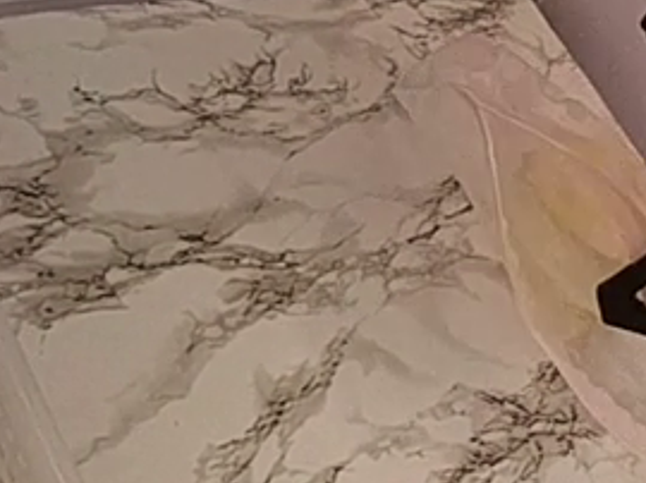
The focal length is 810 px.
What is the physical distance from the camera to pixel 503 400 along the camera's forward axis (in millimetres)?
484

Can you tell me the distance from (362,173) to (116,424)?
24.1cm

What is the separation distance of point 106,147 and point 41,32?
101 millimetres

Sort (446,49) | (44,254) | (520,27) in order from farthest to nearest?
1. (520,27)
2. (446,49)
3. (44,254)

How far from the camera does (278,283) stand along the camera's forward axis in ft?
1.522

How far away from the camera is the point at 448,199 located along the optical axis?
55.6 cm

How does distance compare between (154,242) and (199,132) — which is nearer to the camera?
(154,242)

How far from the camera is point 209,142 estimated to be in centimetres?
49.8

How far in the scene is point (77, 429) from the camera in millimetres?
372

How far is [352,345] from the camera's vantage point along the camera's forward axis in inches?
18.14

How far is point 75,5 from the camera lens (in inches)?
20.38

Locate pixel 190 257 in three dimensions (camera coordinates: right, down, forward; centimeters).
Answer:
(-7.5, 0.9, 45.0)

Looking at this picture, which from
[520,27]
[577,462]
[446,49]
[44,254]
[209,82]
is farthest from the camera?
[520,27]

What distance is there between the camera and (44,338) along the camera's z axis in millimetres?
389

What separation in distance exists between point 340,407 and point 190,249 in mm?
122

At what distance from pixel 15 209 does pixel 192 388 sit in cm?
13.9

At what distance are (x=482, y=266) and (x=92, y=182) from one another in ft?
0.848

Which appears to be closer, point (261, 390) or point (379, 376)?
point (261, 390)

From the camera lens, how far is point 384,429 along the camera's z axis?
440 millimetres

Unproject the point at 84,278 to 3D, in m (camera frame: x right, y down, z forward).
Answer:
(-0.126, 0.020, 0.416)

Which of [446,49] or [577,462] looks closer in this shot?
[577,462]

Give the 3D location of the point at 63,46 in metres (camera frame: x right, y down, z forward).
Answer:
(-0.167, -0.127, 0.494)

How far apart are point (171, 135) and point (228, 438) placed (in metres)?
0.194
